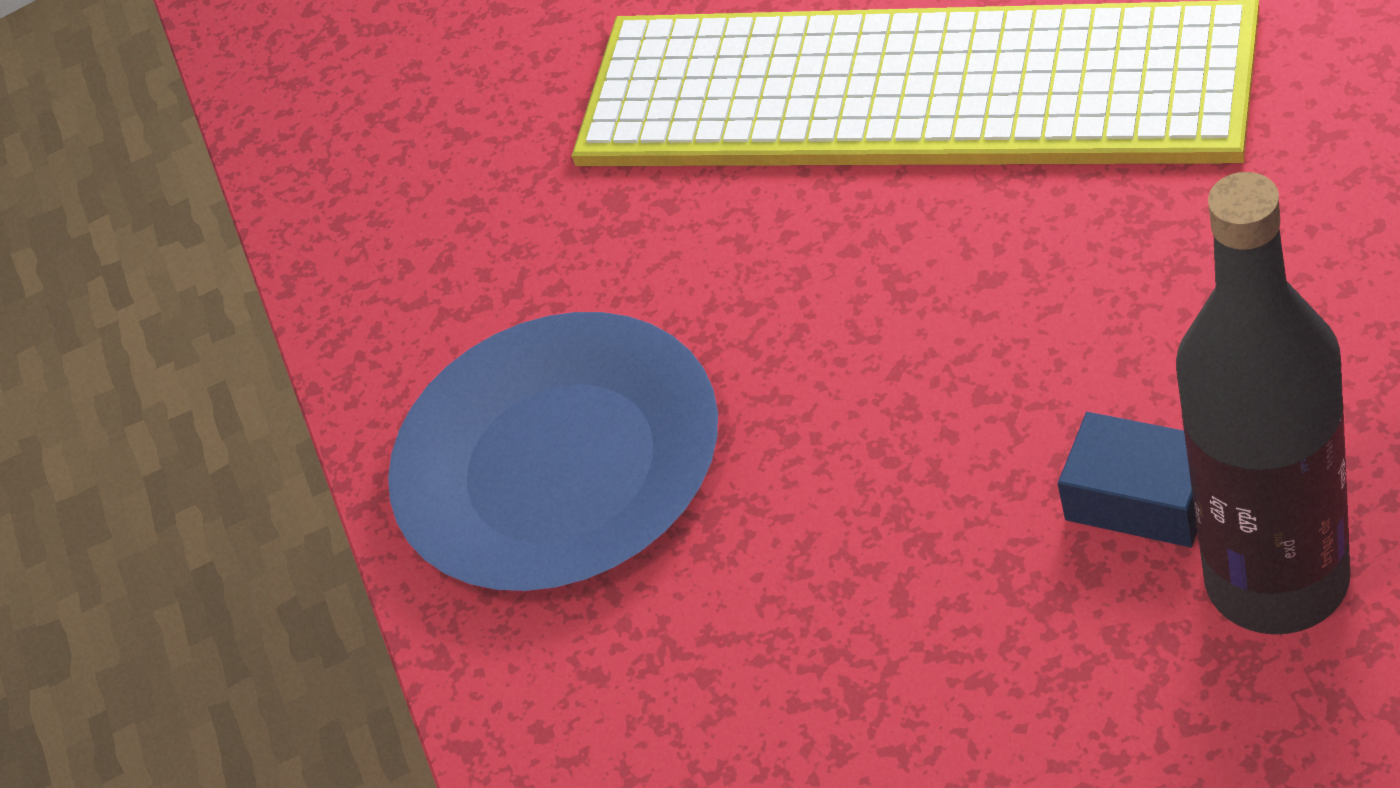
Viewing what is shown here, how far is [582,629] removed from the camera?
4.389ft

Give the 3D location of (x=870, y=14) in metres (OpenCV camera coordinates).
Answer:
(0.113, -0.252, 1.562)

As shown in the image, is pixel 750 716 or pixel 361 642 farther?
pixel 361 642

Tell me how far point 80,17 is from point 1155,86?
2.153m

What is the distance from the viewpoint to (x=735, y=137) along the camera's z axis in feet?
4.996

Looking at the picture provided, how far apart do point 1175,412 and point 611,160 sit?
42.7 cm

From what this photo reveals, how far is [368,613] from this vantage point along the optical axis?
251.3 centimetres

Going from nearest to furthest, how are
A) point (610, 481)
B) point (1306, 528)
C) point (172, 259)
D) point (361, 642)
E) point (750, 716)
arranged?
point (1306, 528), point (750, 716), point (610, 481), point (361, 642), point (172, 259)

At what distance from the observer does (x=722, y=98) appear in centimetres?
155.0

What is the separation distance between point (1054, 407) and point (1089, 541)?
3.76 inches

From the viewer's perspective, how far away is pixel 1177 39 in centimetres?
148.7

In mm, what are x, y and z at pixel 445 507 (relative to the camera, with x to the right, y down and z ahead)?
(-152, 68, 1403)

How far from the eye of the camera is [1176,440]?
127.3 centimetres

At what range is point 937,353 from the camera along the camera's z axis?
4.586 feet

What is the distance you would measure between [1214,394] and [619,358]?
1.481 feet

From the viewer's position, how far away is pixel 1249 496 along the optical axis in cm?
113.6

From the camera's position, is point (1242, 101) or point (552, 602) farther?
point (1242, 101)
